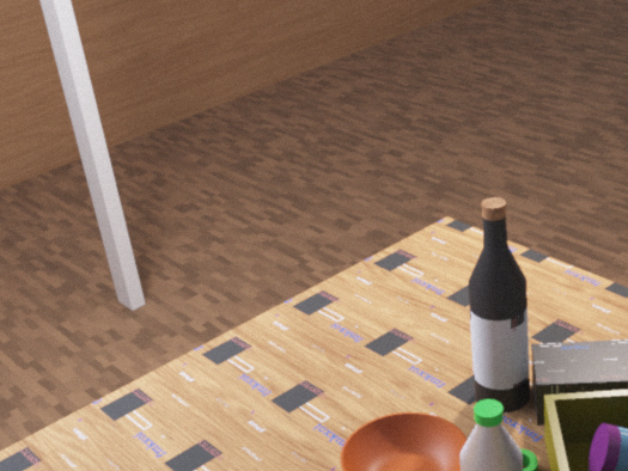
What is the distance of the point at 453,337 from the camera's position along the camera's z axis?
1.556 meters

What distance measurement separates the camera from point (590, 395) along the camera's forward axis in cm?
127.2

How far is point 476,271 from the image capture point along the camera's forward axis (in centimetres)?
131.2

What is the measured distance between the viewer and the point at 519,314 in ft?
4.319

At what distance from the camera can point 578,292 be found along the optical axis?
5.323 feet

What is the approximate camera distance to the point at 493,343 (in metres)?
1.330

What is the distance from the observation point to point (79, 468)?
4.595 feet

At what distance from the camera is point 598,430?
119.3 centimetres

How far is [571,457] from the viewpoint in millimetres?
1281
